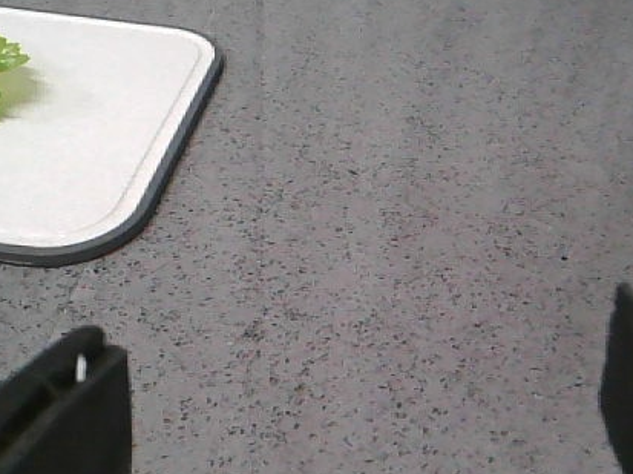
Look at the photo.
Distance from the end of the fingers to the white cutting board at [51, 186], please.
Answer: 32.1 cm
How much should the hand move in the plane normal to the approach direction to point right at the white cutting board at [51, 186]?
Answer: left: 15.9 cm / down: 7.7 cm
